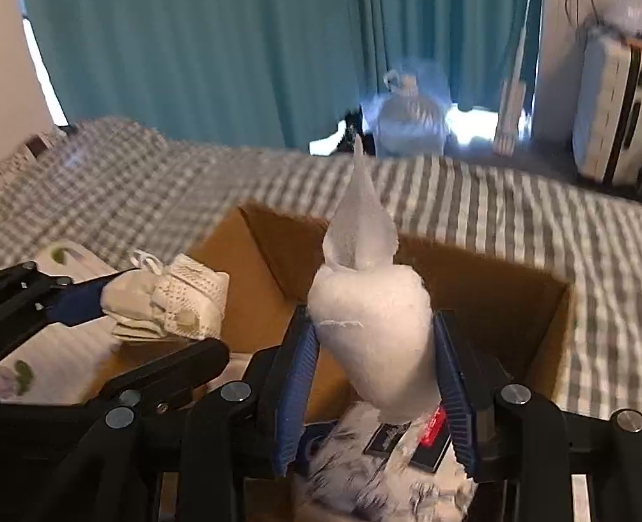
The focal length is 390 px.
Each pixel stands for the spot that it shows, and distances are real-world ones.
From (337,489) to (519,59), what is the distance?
1765mm

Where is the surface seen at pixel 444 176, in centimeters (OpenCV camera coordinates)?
(13.4, -9.2, 41.0)

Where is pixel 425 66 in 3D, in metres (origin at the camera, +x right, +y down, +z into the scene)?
(0.472, -0.899, 1.629)

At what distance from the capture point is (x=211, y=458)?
0.062 metres

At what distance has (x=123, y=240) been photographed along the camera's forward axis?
0.424 m

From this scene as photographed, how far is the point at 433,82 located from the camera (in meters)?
1.577

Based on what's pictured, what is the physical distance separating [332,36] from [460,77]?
2.131ft

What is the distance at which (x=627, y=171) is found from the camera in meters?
1.156

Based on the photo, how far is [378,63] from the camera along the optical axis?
5.810ft

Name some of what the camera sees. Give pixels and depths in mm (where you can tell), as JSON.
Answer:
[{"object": "water jug", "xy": [413, 119]}, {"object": "suitcase", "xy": [612, 107], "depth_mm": 1045}]

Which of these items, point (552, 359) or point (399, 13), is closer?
point (552, 359)

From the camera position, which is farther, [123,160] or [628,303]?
[123,160]

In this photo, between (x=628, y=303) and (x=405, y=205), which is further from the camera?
(x=405, y=205)

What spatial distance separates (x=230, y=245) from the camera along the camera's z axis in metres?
0.258

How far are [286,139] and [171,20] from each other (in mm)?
716

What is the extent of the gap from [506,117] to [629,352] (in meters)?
1.584

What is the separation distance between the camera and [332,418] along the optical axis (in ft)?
0.830

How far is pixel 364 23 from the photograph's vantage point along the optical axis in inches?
64.81
